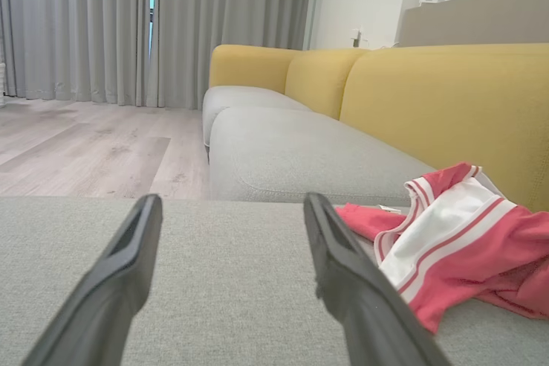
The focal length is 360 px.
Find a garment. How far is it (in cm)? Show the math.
Pixel: (469, 248)
Edge pixels: (462, 163), (477, 297)
Span in pixels = sqrt((477 - 462)**2 + (297 - 163)**2) = 135 px
True span ~ 12.4 cm
Distance = focal length * true span / span in pixels = 360 * 12.4 / 135 = 33.1 cm
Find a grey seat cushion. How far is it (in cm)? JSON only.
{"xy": [287, 153], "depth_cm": 87.1}
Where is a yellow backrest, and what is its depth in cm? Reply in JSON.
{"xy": [548, 112], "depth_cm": 69.2}
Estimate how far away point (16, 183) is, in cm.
150.0
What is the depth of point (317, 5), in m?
3.253
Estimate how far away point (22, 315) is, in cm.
26.9
